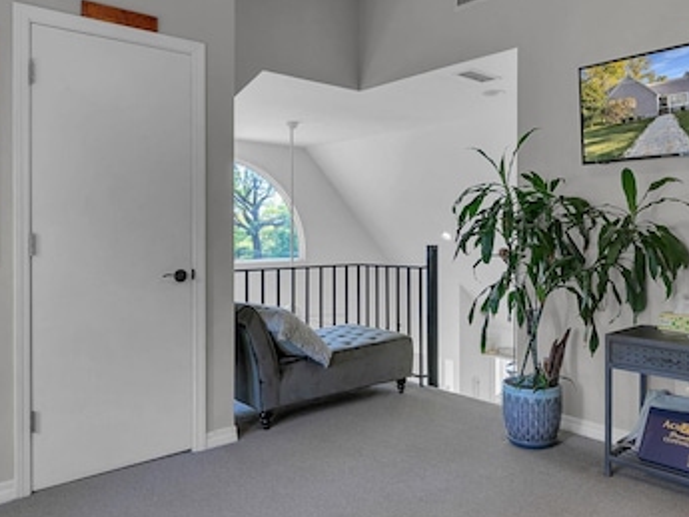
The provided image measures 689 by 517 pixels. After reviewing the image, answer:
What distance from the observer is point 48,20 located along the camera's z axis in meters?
2.89

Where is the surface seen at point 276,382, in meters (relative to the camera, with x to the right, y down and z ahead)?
(-0.39, 0.72, 3.76)

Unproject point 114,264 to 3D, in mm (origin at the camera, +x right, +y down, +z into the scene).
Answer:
(-1092, 26, 3122)

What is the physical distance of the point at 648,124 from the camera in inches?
116

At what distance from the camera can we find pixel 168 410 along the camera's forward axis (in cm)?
333

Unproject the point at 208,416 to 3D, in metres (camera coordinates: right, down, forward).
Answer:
(-0.72, 0.84, 3.47)

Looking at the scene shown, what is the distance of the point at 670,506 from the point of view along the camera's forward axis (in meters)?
2.57

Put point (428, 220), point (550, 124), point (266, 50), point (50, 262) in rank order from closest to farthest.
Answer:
point (50, 262)
point (550, 124)
point (266, 50)
point (428, 220)

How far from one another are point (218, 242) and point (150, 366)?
0.72 metres

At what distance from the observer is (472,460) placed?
10.4 feet

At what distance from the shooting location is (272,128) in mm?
6656

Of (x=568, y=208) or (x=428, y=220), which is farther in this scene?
(x=428, y=220)

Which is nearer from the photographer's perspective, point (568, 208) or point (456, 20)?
point (568, 208)

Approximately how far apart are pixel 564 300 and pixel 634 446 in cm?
86

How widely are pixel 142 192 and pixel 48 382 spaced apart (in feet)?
3.18

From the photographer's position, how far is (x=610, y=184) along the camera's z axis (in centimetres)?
320

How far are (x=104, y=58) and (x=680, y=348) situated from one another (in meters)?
2.91

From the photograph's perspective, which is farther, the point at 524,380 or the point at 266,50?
the point at 266,50

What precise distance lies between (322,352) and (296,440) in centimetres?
58

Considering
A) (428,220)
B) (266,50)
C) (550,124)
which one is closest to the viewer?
(550,124)

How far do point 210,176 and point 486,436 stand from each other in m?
2.08

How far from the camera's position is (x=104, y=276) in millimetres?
3096

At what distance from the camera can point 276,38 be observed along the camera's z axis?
14.4 feet
